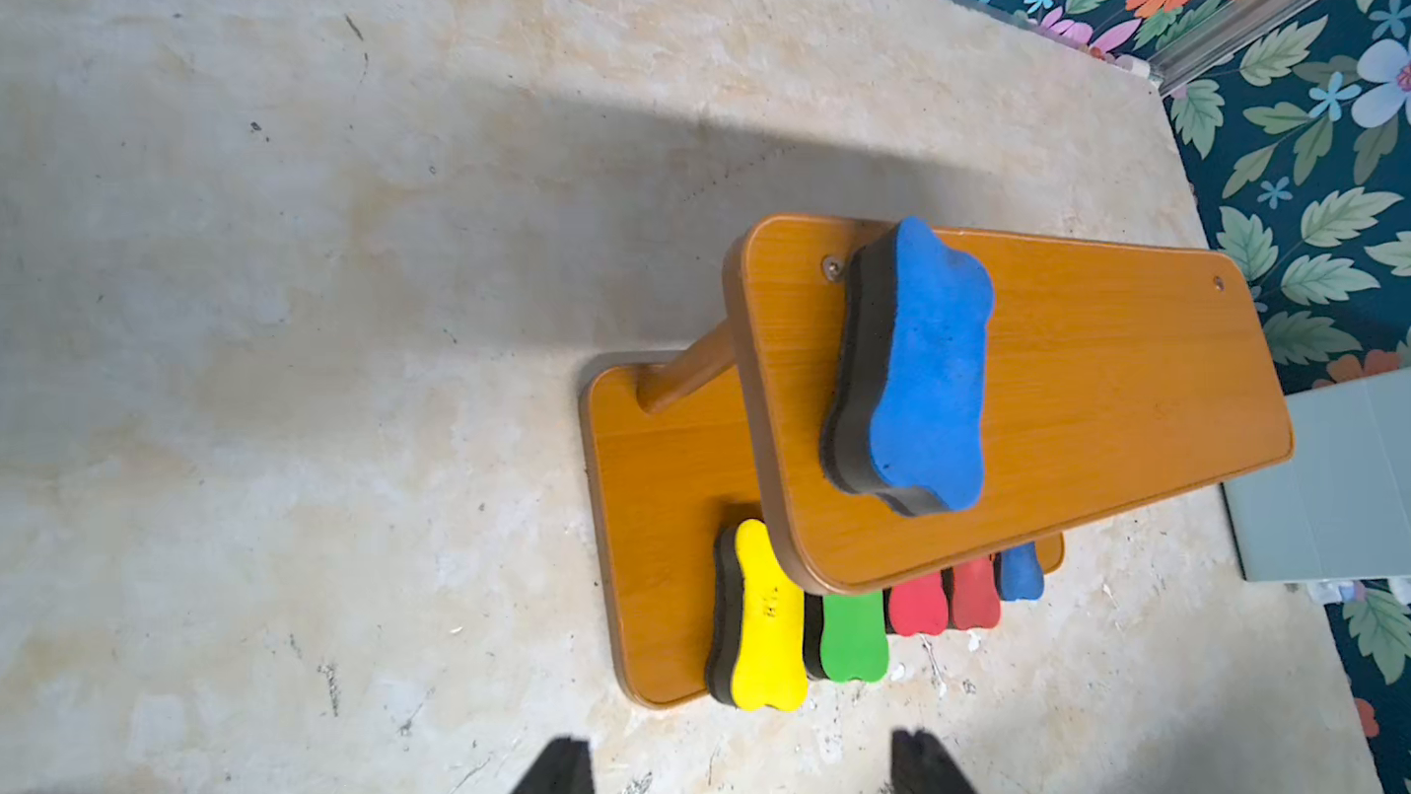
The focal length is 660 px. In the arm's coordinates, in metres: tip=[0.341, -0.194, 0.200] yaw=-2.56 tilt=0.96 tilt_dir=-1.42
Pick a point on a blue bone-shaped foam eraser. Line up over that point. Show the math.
Blue bone-shaped foam eraser: pixel (912, 381)
Spot straight below the gripper: (496, 707)
Offset right in the image ≈ 0.058 m
Offset up in the image ≈ 0.074 m
Image right, in the arm's axes = (cos(yaw), sin(yaw)) = (cos(-2.56), sin(-2.56)) = (-0.836, -0.549)
Image up, in the arm's axes = (-sin(yaw), cos(yaw)) = (0.549, -0.836)
Move = offset right × image right + offset up × image up = 0.058 × (-0.836, -0.549) + 0.074 × (0.549, -0.836) = (-0.008, -0.094) m
New position = tip + move = (0.341, -0.194) + (-0.008, -0.094) = (0.333, -0.288) m
Length of the move = √((-0.008)² + (-0.094)²) = 0.094 m
Lined up before the move (within 0.02 m)? 0.094 ≥ 0.02, so no
